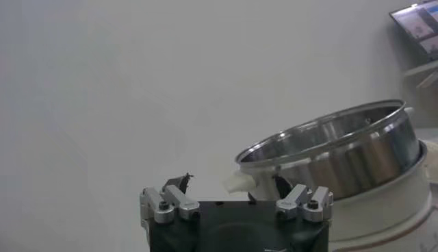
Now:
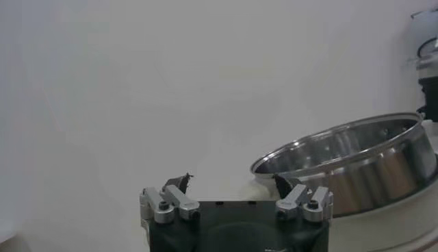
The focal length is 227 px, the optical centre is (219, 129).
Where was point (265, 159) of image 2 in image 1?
[250, 150]
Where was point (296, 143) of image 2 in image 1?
[282, 134]
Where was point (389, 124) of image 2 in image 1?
[373, 112]
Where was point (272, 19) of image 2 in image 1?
[257, 12]
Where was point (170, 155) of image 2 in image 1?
[154, 150]
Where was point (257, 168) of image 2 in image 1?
[243, 158]
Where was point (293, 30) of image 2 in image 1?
[278, 23]
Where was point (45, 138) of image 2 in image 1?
[18, 133]
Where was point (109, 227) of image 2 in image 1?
[91, 225]
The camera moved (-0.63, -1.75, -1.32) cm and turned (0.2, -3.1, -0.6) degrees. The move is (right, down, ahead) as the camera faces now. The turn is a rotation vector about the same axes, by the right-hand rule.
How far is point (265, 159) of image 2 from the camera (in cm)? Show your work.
Match in image 1: (250, 150)
Lens distortion: small
With the camera's turn undone = (250, 150) rotated by (-0.2, 3.1, 0.6) degrees = (262, 151)
Disparity in y = 151 - 159 = -8 px, too small to triangulate
Depth ~ 50.0 cm
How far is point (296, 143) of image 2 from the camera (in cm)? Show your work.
Match in image 1: (282, 134)
Lens distortion: small
With the camera's turn undone = (282, 134) rotated by (-0.2, 3.1, 0.6) degrees = (295, 136)
Disparity in y = 136 - 143 = -7 px, too small to triangulate
Depth ~ 54.0 cm
